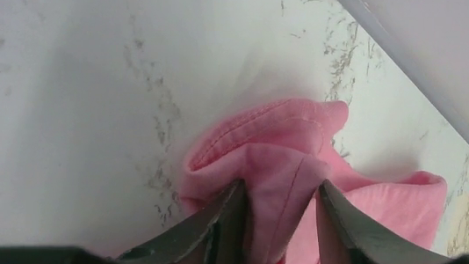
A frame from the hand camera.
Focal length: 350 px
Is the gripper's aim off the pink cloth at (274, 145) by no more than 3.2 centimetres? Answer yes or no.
Yes.
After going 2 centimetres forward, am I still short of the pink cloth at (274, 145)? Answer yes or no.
No.
